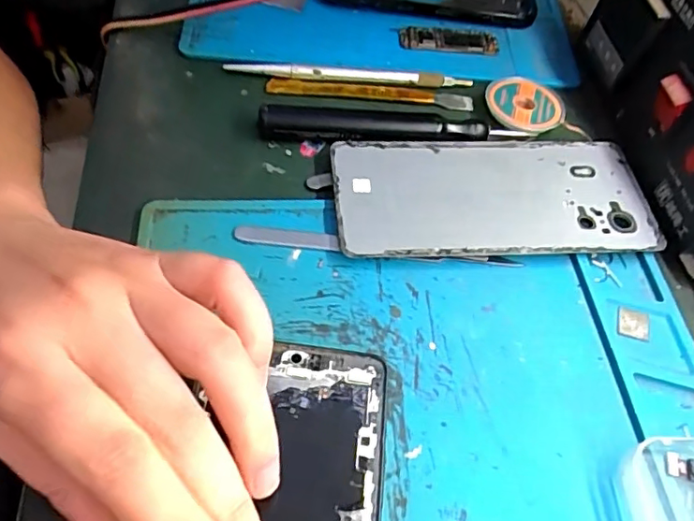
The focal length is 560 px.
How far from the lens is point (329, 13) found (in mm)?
362

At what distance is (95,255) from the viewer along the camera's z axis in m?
0.187

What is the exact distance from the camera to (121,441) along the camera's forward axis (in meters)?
0.147

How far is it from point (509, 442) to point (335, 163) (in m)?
0.156

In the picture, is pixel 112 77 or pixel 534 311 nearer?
pixel 534 311

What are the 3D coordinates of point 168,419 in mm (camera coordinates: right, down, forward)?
(-52, 46, 160)

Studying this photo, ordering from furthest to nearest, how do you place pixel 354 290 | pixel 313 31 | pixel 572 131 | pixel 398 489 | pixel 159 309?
1. pixel 313 31
2. pixel 572 131
3. pixel 354 290
4. pixel 398 489
5. pixel 159 309

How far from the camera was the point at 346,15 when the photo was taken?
36.2 cm

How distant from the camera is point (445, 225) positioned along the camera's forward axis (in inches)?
10.39

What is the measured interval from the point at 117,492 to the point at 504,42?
34.3 centimetres

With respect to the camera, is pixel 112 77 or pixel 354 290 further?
pixel 112 77

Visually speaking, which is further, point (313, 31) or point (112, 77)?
point (313, 31)

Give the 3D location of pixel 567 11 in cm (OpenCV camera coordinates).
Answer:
(15.4, -17.5, 39.4)

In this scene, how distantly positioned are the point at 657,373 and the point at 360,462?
0.454ft

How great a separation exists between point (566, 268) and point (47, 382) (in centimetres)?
22.4

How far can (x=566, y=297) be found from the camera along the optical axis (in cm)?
26.1

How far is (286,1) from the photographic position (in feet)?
1.214

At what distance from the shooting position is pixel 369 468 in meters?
0.205

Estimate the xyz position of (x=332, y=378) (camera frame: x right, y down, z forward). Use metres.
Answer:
(-0.006, 0.047, 0.222)

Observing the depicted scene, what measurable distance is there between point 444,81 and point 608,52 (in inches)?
3.52

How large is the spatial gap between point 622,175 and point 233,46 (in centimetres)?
23.6

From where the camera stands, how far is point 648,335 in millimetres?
253

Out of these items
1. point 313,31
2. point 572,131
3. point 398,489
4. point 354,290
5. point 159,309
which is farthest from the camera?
point 313,31
